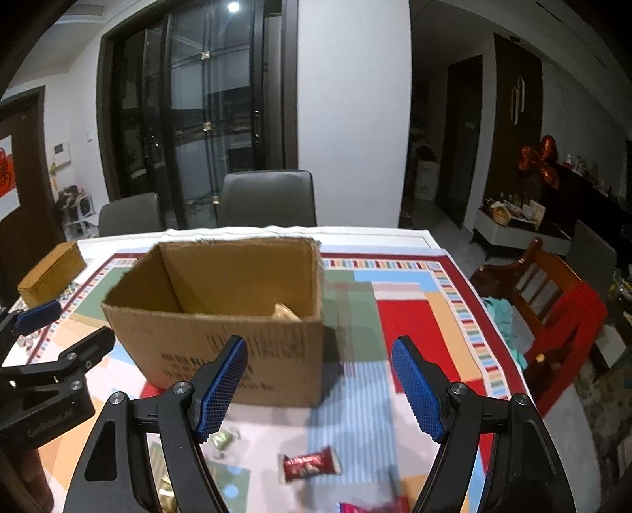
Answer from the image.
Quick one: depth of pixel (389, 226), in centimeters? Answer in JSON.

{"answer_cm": 143.7}

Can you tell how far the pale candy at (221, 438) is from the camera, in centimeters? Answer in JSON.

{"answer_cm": 21.3}

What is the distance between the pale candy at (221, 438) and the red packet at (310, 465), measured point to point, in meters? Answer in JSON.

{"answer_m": 0.106}

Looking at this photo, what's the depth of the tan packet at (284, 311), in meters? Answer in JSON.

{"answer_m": 0.340}

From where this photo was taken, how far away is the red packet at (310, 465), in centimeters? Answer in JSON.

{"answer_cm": 18.7}

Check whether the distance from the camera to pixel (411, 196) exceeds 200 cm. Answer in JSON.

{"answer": true}

